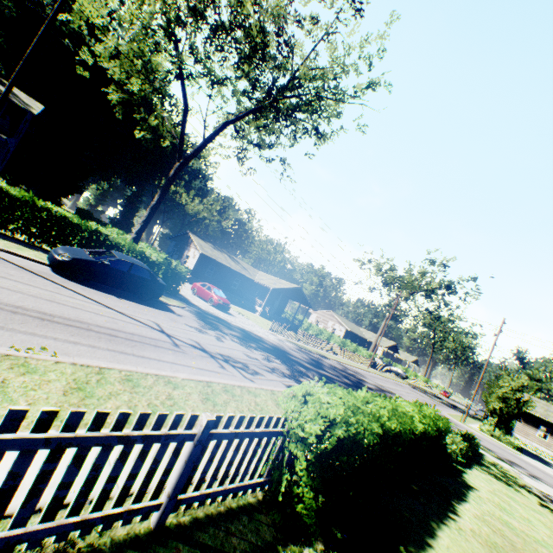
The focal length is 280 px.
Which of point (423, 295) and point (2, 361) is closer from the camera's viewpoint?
point (2, 361)

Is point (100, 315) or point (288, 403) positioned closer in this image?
point (288, 403)

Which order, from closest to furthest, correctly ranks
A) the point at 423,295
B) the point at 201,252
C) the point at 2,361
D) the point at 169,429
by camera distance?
the point at 169,429 → the point at 2,361 → the point at 201,252 → the point at 423,295

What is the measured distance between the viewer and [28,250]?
40.3 ft

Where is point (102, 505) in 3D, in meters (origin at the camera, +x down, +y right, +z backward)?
(2.18, -1.66, -2.63)

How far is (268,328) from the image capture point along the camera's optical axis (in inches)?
1142

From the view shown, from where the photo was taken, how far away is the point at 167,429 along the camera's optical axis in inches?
114

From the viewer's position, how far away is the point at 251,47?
15.0m

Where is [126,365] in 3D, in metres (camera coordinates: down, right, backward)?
(2.07, -3.47, -6.41)

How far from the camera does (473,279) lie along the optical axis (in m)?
41.3

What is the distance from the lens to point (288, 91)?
18875 millimetres

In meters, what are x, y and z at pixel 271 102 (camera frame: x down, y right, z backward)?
(-11.40, -0.31, -18.11)

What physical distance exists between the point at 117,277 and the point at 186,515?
1143cm

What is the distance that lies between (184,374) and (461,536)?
289 inches

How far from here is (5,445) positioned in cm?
198

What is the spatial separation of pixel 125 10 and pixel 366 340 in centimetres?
6948

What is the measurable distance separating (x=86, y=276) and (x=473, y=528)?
49.4ft

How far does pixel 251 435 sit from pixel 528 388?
9079 centimetres

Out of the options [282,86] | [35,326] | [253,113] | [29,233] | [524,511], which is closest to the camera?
[35,326]

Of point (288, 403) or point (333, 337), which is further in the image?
point (333, 337)

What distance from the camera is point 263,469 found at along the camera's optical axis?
164 inches

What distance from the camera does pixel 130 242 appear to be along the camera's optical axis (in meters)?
16.9

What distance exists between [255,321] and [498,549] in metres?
24.5
